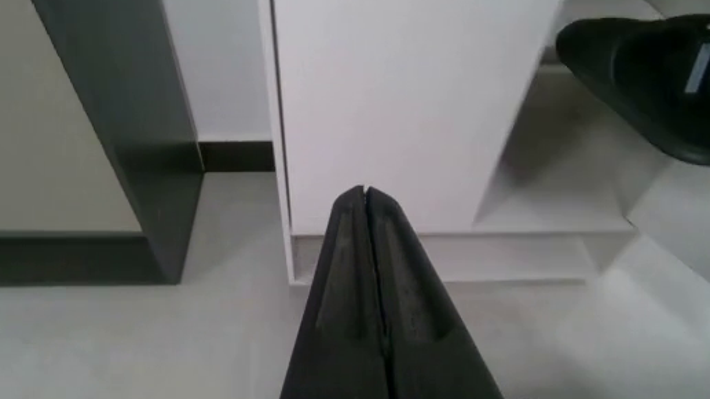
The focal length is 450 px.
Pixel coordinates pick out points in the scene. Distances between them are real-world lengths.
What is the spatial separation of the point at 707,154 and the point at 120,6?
0.652 m

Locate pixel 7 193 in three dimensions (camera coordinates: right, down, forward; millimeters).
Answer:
(-462, -9, 568)

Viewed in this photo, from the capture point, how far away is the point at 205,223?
852 mm

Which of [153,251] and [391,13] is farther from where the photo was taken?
[153,251]

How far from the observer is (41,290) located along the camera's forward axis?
73.0 centimetres

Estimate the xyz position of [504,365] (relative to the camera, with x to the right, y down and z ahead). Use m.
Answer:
(0.234, 0.261, 0.708)

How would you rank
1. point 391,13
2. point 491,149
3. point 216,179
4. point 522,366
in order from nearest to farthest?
point 391,13 → point 491,149 → point 522,366 → point 216,179

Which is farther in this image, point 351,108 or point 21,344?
point 21,344

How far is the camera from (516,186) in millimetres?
745

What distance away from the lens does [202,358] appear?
67.7 cm

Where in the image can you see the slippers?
[674, 70]

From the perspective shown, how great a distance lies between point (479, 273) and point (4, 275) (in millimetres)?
819

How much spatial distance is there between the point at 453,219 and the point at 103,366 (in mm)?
577

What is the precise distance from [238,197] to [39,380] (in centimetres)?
45.2

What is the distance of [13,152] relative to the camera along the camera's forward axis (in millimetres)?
522

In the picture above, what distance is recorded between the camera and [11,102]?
0.475 m

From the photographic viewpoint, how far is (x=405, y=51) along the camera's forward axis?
47.1 centimetres

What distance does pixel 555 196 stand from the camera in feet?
2.416
